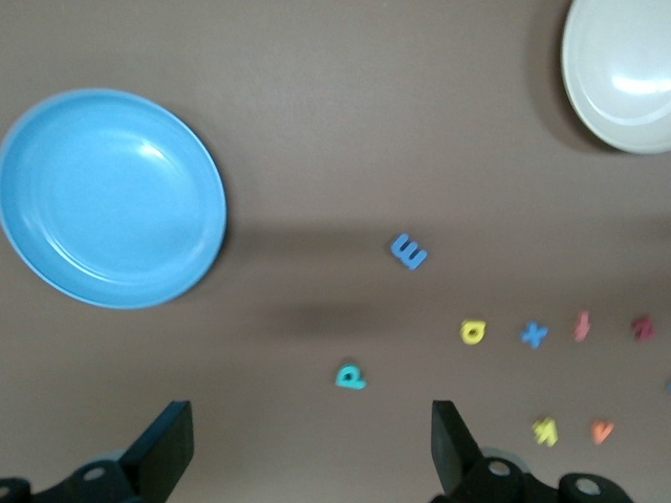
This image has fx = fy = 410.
i need the depth for the blue plate at pixel (112, 201)
approx. 382 mm
The blue plate at pixel (112, 201) — left of the gripper or not?
yep
